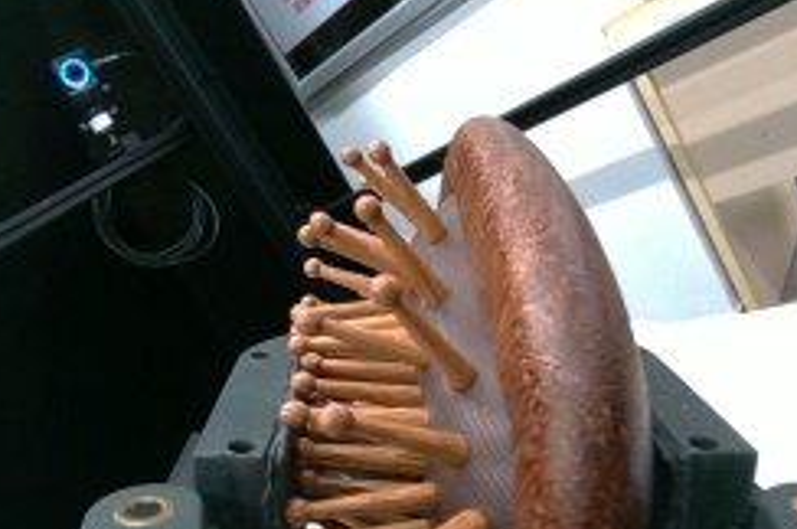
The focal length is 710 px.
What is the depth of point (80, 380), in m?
1.404
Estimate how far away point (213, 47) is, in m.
1.512
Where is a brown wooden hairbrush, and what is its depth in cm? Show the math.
Pixel: (468, 409)
Endpoints: (281, 420), (647, 442)
Size in the image = √((647 - 281)² + (442 - 420)²) = 367 px
Real size ≈ 4.2 cm
Distance = focal length · real size / size in the image = 710 · 4.2 / 367 = 8.1 cm
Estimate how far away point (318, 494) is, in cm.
8.9
